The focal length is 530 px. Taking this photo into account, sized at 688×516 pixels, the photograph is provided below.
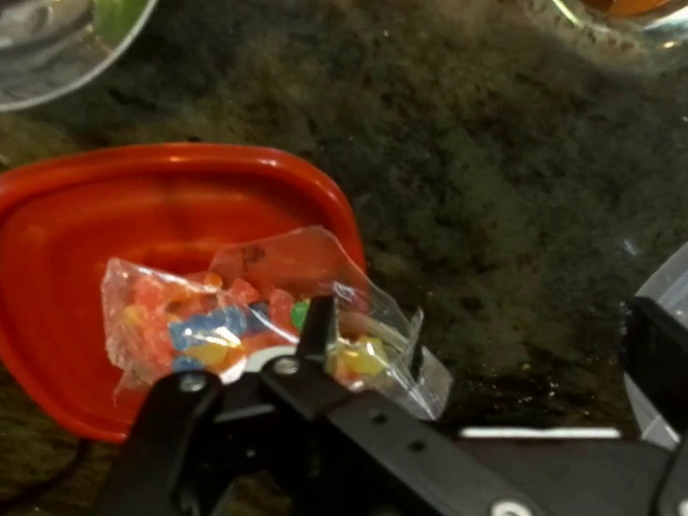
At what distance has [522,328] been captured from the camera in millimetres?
268

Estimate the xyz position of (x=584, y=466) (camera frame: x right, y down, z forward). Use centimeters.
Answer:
(4.0, 3.5, 8.5)

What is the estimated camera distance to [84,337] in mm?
240

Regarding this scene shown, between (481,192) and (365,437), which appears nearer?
(365,437)

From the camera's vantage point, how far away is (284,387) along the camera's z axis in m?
0.108

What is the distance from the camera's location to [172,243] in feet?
0.718

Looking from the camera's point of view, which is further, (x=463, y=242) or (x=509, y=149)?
(x=463, y=242)

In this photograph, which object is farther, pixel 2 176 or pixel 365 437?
pixel 2 176

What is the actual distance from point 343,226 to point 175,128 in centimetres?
7.4

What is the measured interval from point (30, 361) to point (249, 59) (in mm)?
163

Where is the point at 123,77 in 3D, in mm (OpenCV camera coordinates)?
(-77, -64, 191)

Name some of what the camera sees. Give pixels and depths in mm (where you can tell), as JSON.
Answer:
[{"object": "red tray", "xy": [57, 229], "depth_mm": 208}, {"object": "clear bag", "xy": [278, 261]}, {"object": "counter", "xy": [522, 164], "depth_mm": 216}, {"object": "gummy bears", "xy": [207, 326], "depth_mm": 212}]

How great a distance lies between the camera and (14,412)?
282mm

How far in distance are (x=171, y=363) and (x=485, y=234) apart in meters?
0.143

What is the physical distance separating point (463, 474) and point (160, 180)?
164 mm

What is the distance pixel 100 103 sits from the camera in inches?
7.72

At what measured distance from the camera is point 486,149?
212 mm

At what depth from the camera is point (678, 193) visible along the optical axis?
228mm
